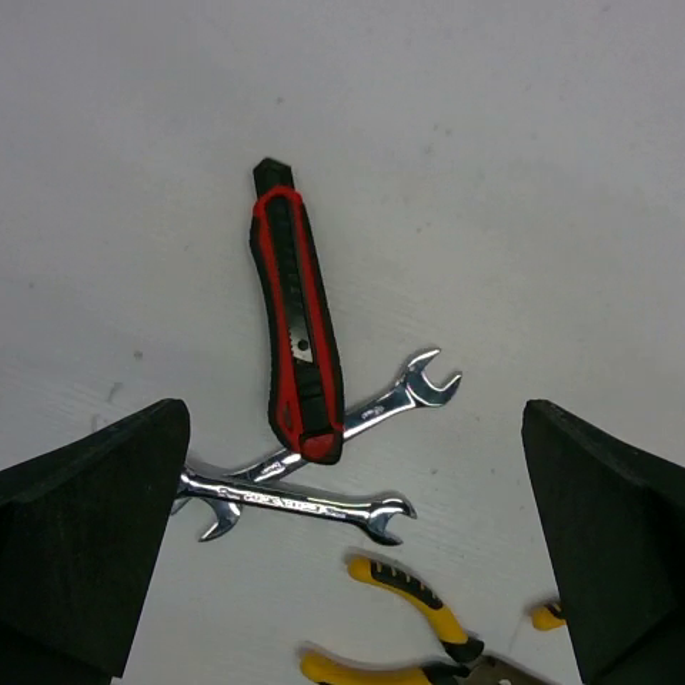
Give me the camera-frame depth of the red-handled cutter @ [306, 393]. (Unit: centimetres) 28.1 cm
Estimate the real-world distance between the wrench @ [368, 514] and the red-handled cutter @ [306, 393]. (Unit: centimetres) 8.2 cm
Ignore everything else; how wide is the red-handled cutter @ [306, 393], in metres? 0.030 m
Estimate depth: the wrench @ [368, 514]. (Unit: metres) 0.310 m
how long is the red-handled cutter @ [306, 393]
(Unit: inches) 6.0 in
